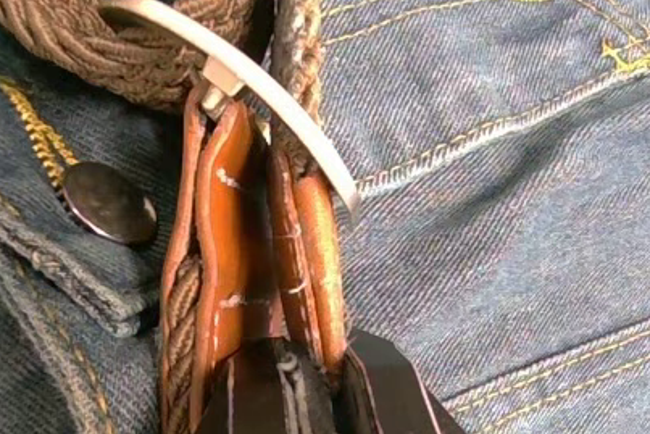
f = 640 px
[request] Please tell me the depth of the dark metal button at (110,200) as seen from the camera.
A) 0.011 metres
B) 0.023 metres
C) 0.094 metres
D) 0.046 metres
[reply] C
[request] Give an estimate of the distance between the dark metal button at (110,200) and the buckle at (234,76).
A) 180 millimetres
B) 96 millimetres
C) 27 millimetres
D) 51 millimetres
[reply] C
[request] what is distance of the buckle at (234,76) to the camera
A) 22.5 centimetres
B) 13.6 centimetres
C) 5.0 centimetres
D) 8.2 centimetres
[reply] D
